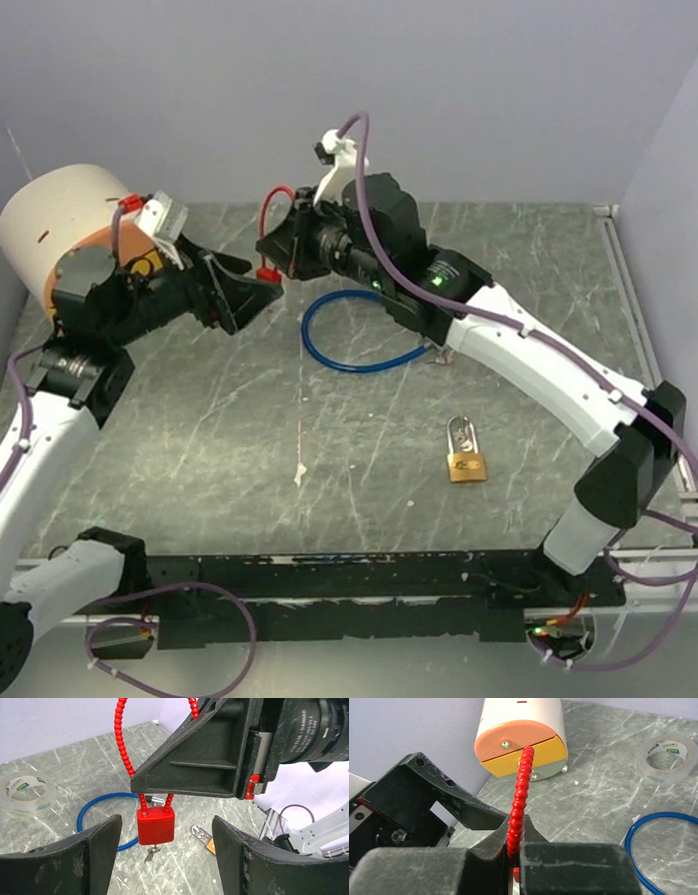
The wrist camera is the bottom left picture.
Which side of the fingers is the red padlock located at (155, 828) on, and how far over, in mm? Left 10 millimetres
